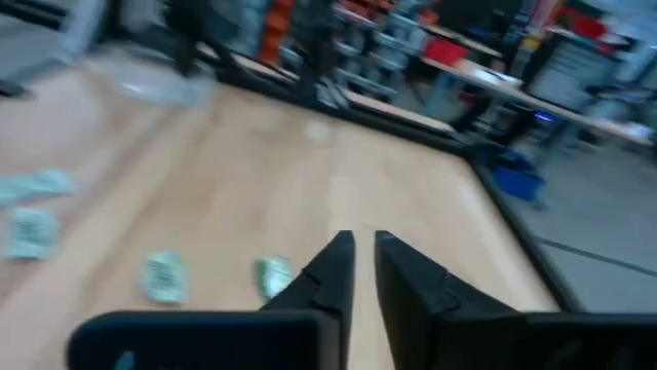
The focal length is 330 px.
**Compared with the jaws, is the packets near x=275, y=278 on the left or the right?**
Left

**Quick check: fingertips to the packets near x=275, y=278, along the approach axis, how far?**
0.160 m

